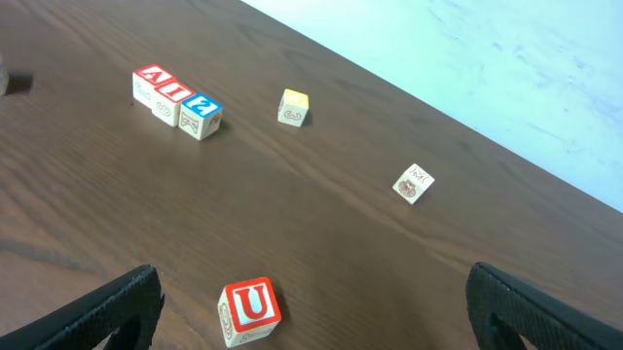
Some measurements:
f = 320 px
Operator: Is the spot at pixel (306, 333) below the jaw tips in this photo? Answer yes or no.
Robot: Yes
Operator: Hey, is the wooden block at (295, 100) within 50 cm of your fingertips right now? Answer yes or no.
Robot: Yes
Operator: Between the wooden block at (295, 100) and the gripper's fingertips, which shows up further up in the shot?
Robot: The wooden block at (295, 100)
